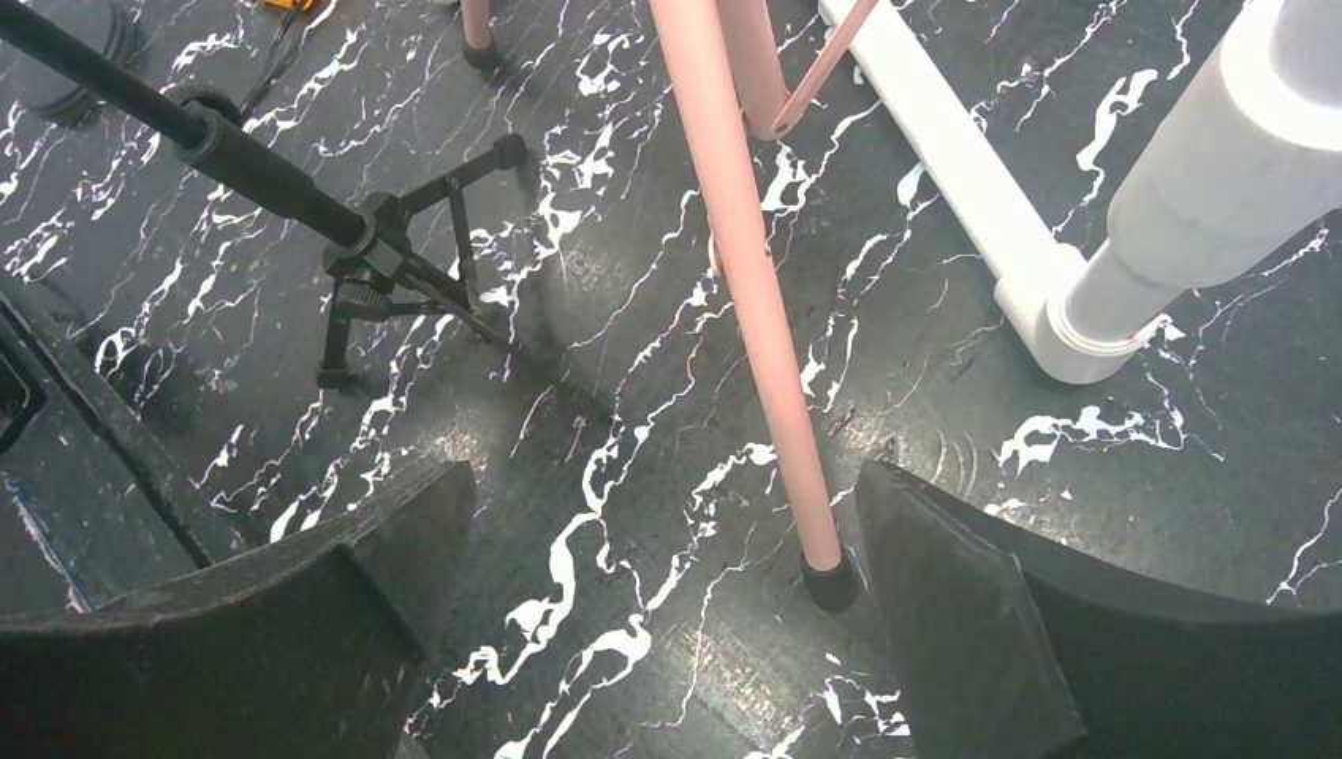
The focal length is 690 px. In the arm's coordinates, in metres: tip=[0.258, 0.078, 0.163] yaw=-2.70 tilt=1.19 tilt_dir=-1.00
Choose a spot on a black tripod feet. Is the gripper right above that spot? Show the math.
Black tripod feet: pixel (831, 585)
Going straight down, the gripper lands at: (770, 533)
Offset right in the picture: about 0.024 m
Offset up in the picture: about -0.021 m
Picture right, in the arm's axes = (cos(yaw), sin(yaw)) = (cos(-2.70), sin(-2.70)) = (-0.904, -0.427)
Picture up, in the arm's axes = (-sin(yaw), cos(yaw)) = (0.427, -0.904)
Move = offset right * picture right + offset up * picture up = 0.024 * (-0.904, -0.427) + (-0.021) * (0.427, -0.904) = (-0.031, 0.009) m
Target = tip + move = (0.258, 0.078) + (-0.031, 0.009) = (0.227, 0.087) m
Length of the move = sqrt((-0.031)^2 + 0.009^2) = 0.032 m
Lined up (within 0.02 m)? 0.032 >= 0.02, so no
